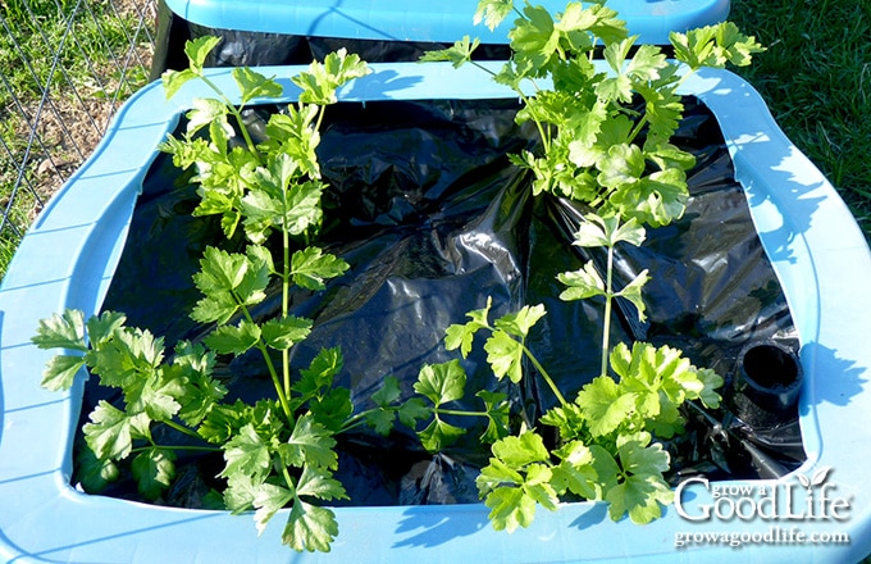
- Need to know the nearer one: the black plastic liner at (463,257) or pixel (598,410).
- From the camera's viewpoint, the closer of the black plastic liner at (463,257) and pixel (598,410) is pixel (598,410).
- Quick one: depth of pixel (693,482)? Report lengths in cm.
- The distance between the lens and pixel (693,482) is 79.4 cm.
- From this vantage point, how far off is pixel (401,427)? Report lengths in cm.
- In this image, the depth of pixel (401,427) is roughly 83.9 cm.
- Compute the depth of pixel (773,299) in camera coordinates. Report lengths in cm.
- Measured from the camera, pixel (773,299) is 88.1 cm away.
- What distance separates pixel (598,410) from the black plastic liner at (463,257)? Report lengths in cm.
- A string stretched from pixel (598,410) to the black plastic liner at (463,257) would measure 21.5 cm.
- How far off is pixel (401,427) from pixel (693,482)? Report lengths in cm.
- Measured in 3D, the distance from pixel (693,482) to pixel (401,427) is 17.8 cm.
